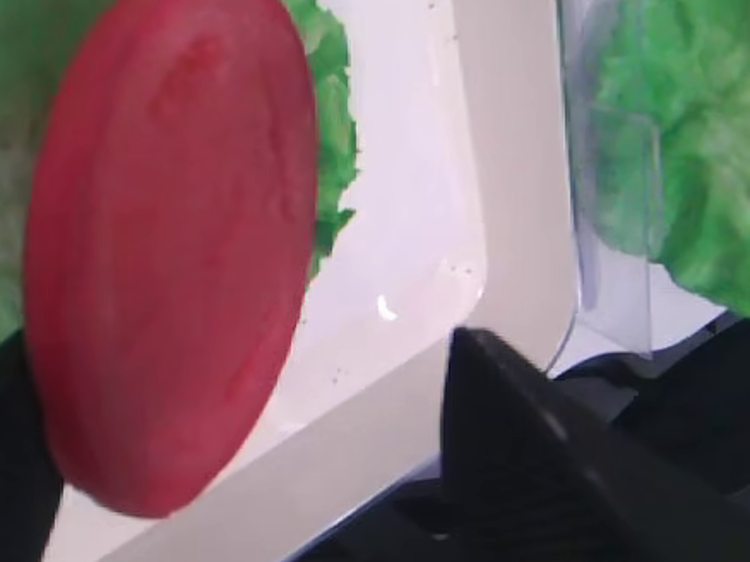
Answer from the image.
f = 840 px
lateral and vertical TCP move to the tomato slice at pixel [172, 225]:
1 cm to the left / 2 cm up
